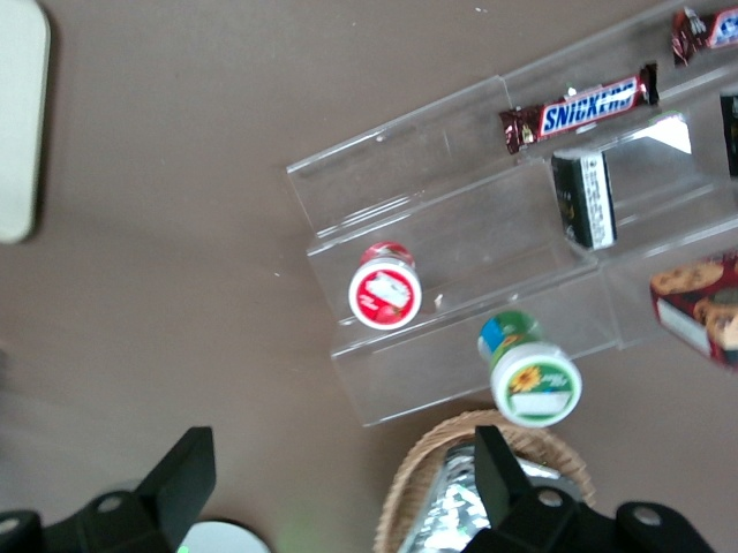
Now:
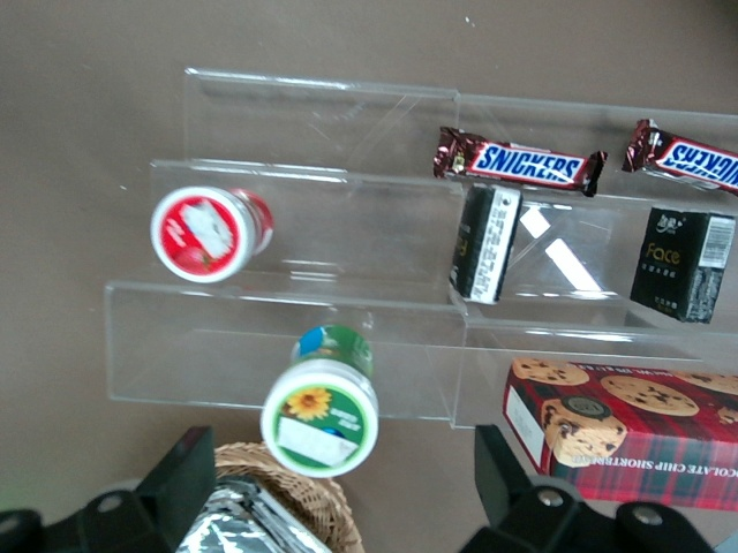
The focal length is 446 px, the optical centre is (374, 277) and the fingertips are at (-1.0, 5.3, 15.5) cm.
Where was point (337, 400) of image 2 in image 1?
[543, 370]
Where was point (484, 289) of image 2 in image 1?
[602, 236]
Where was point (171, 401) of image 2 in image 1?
[403, 412]
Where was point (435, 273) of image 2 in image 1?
[549, 231]
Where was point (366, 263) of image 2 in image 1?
[493, 252]
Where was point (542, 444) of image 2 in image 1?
[706, 340]
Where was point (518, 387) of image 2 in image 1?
[666, 302]
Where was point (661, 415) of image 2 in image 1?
out of view
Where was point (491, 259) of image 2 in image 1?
[599, 212]
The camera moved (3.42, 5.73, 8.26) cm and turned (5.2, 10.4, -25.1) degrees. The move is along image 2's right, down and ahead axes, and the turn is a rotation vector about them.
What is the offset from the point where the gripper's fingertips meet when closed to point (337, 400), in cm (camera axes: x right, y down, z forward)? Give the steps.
In image 1: (543, 370)
Lens distortion: small
With the camera's turn undone = (543, 370) rotated by (-5.2, -10.4, 25.1) degrees = (399, 453)
Shift in x = 399 − 337 = 62 px
Pixels from centre = 399 − 374 = 25 px
Depth = (focal length × move right − pixels from centre × move ahead) ÷ shift = (446 × 3.42 − 25 × 8.26) ÷ 62 = (1525.32 − 206.5) ÷ 62 = 1318.82 ÷ 62 = 21.3 cm
Right of the camera = (x − centre x) × depth ÷ focal length = (337 − 374) × 21.3 ÷ 446 = -1.8 cm
Down from the camera = (y − centre y) × depth ÷ focal length = (400 − 277) × 21.3 ÷ 446 = 5.9 cm
Offset = (right, down, depth) − fingertips = (-1.8, 5.9, 21.3) − (-1.0, 5.3, 15.5) = (-0.8, 0.6, 5.8) cm
Between the fingers? no
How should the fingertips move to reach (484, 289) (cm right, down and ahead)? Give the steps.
In image 1: (602, 236)
Lens distortion: small
With the camera's turn undone = (602, 236) rotated by (-5.2, -10.4, 25.1) degrees = (498, 354)
Shift in y = 354 − 289 = 65 px
Pixels from centre = 354 − 277 = 77 px
Depth = (focal length × move down − pixels from centre × move ahead) ÷ shift = (446 × 5.73 − 77 × 8.26) ÷ 65 = (2555.58 − 636.02) ÷ 65 = 1919.56 ÷ 65 = 29.5 cm
Right of the camera = (x − centre x) × depth ÷ focal length = (484 − 374) × 29.5 ÷ 446 = 7.3 cm
Down from the camera = (y − centre y) × depth ÷ focal length = (289 − 277) × 29.5 ÷ 446 = 0.8 cm
Offset = (right, down, depth) − fingertips = (7.3, 0.8, 29.5) − (-1.0, 5.3, 15.5) = (8.3, -4.5, 14.0) cm
Between the fingers? no
